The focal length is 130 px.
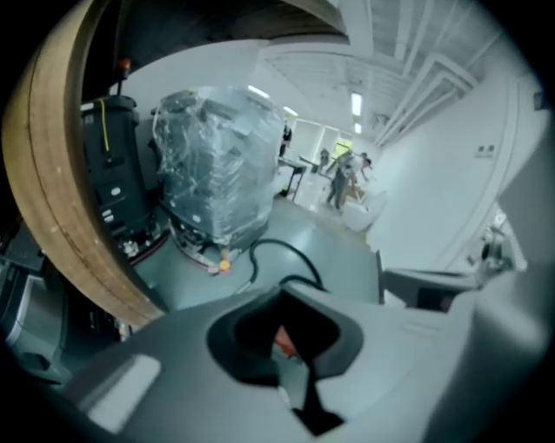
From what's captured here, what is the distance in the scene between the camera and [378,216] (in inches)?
82.48

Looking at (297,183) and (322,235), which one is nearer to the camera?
(322,235)

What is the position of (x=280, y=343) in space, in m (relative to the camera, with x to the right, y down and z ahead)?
(0.008, 0.351, 0.294)

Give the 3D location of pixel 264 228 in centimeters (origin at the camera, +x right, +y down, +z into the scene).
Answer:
(-11.9, 6.2, 122.5)

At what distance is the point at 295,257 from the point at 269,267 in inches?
11.02

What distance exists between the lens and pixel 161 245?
2.759 feet

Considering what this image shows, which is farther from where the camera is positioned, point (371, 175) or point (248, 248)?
point (371, 175)

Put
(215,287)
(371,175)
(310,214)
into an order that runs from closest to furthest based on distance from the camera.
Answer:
(215,287), (310,214), (371,175)

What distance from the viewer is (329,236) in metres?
1.581

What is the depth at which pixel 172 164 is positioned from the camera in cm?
50.6

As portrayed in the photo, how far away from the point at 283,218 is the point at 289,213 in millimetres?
197

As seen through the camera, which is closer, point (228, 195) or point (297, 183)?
point (228, 195)

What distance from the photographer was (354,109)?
2.320m

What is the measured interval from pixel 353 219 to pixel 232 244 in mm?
2382

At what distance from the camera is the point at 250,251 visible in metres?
1.047

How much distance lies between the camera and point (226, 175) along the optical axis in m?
0.545

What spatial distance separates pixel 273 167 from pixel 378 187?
3.497m

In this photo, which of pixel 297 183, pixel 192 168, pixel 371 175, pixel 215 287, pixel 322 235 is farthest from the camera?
pixel 371 175

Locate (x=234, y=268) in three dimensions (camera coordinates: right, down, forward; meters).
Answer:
(-0.315, 0.347, 0.902)

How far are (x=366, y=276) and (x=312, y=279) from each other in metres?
0.682

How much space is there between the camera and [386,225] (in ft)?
5.307

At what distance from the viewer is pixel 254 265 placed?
3.126 ft

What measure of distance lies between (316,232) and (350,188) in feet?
8.023
